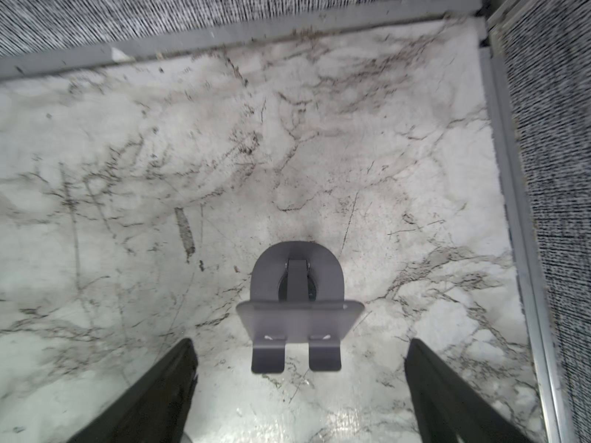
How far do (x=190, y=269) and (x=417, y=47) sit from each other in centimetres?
28.0

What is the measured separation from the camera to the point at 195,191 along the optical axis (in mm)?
223

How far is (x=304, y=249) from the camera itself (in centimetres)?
22.1

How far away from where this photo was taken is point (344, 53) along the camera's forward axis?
0.734 feet

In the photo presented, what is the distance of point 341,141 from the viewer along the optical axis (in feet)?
0.731

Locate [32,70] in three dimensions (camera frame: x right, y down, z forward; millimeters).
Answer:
(-233, -125, 227)

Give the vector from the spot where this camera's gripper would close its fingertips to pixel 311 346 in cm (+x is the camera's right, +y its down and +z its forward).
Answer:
(0.7, 2.9, 7.1)

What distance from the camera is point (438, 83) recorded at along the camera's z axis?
0.224 m

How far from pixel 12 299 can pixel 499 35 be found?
20.43 inches

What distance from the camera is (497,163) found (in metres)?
0.223

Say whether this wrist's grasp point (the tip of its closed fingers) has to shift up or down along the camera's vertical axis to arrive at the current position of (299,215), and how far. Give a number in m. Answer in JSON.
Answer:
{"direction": "up", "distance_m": 0.054}

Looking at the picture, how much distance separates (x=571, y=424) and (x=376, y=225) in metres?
0.311

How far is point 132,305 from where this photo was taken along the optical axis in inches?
8.70

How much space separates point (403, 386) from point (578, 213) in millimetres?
227

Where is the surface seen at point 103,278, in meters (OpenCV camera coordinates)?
(-0.164, 0.045, 0.221)

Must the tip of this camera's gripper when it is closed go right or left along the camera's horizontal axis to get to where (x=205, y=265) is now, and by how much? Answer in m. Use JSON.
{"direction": "left", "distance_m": 0.083}

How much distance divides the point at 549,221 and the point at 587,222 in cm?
3.5

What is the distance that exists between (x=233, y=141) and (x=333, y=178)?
9.4cm

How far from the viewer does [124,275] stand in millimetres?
221

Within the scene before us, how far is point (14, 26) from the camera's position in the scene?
0.699ft

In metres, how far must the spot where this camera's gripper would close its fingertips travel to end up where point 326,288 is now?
0.126

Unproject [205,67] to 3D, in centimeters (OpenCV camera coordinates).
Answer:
(-8.0, -12.9, 22.3)
